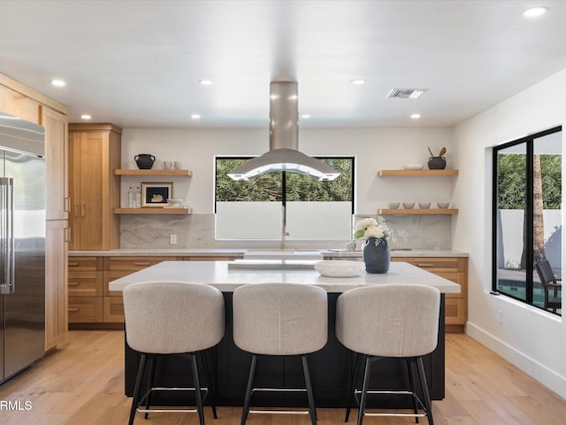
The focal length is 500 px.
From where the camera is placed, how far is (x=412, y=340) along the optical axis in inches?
107

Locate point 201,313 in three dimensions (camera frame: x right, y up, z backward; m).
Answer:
(-0.46, -0.57, -2.80)

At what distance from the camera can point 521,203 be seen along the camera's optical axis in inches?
181

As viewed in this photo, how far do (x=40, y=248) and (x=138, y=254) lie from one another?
147cm

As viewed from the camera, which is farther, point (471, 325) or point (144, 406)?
point (471, 325)

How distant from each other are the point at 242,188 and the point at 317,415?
3.66 meters

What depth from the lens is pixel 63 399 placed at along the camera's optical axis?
138 inches

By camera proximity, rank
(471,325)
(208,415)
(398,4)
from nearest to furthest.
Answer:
(398,4) < (208,415) < (471,325)

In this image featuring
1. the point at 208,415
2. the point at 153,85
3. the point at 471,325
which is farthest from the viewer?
the point at 471,325

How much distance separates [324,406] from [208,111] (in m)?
3.21

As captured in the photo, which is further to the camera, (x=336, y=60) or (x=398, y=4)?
(x=336, y=60)

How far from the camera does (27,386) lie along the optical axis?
12.4ft

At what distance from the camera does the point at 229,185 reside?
6400mm

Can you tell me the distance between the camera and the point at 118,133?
6.15 meters

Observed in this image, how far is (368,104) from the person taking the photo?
4.83 metres

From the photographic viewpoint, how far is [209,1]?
2.50 metres

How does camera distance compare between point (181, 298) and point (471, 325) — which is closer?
point (181, 298)

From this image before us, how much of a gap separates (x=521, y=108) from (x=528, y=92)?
17 centimetres

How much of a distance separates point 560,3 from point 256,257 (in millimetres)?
3202

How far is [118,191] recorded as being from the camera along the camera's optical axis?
6200 millimetres

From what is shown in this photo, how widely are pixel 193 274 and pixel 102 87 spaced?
6.19 ft

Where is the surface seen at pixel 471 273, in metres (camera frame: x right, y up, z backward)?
(2.06, -0.66, -5.43)

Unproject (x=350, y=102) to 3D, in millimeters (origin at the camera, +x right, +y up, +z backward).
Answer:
(643, 1051, -4733)
